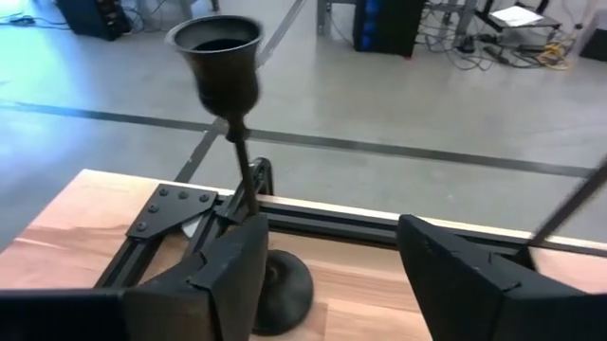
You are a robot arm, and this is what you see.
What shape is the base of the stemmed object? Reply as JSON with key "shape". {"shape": "round"}
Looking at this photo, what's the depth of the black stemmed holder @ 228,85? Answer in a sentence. The camera sees the black stemmed holder @ 228,85 at a depth of 0.1 m.
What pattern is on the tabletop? Wood grain
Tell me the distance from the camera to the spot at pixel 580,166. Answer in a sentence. The spot at pixel 580,166 is at a depth of 1.5 m.
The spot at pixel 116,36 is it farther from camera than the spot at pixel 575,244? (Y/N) Y
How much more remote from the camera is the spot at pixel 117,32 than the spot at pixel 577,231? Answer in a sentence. The camera's distance to the spot at pixel 117,32 is greater than its distance to the spot at pixel 577,231 by 1.4 m.
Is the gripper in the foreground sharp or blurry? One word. Blurry
